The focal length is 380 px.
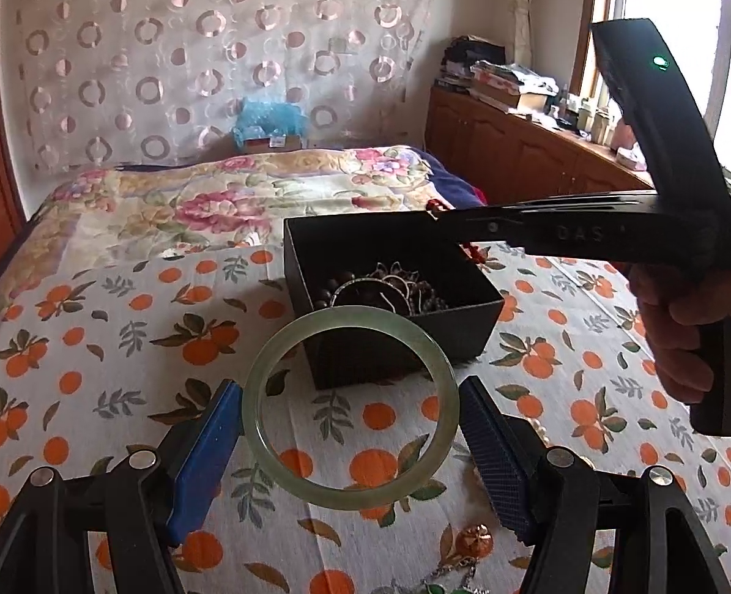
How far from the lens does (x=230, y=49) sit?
4.966ft

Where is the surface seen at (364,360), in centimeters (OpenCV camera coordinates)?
(-0.1, 3.9, 22.8)

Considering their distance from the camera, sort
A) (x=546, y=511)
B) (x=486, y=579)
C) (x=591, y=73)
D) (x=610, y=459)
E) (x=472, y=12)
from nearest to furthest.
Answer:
(x=546, y=511) < (x=486, y=579) < (x=610, y=459) < (x=591, y=73) < (x=472, y=12)

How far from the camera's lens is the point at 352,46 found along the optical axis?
5.598 ft

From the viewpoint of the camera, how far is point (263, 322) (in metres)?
0.28

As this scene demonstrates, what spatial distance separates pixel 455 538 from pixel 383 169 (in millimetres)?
1316

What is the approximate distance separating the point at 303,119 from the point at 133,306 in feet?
6.04

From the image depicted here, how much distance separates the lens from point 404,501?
0.18m

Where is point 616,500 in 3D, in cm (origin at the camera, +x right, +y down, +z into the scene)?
(5.3, 4.3, 5.7)

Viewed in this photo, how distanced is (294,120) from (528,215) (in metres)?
1.91

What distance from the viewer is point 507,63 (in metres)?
1.75

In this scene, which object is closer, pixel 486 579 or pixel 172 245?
pixel 486 579

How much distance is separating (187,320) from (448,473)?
0.22 m

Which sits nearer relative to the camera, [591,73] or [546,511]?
[546,511]

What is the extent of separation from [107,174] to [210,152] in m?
0.85

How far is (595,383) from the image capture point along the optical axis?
0.863ft

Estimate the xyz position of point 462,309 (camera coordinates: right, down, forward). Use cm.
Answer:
(6.0, 0.8, 22.9)

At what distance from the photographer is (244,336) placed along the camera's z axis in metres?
0.27

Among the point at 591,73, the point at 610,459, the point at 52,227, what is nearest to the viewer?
the point at 610,459

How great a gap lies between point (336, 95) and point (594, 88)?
4.719ft

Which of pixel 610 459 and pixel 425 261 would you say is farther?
pixel 425 261

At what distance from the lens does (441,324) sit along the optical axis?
23.1 cm

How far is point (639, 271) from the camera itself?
138mm
